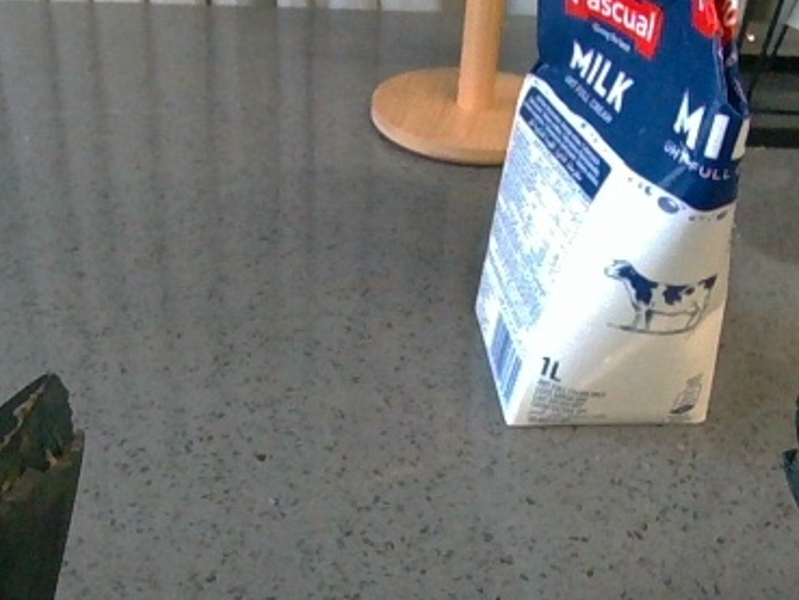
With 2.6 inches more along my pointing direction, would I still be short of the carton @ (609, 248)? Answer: yep
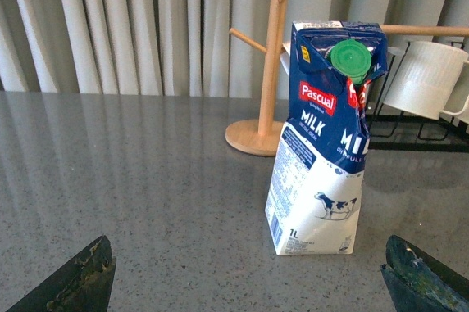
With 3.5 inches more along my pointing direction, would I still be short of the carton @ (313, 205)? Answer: yep
